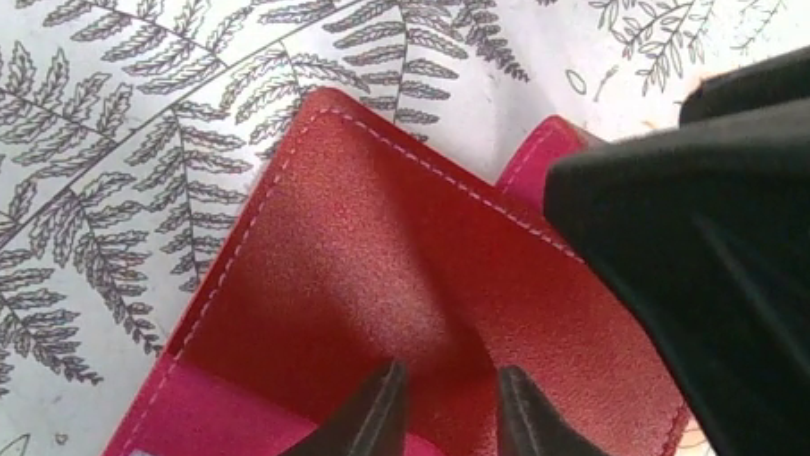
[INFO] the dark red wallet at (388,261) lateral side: left
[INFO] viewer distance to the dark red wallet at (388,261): 6 inches
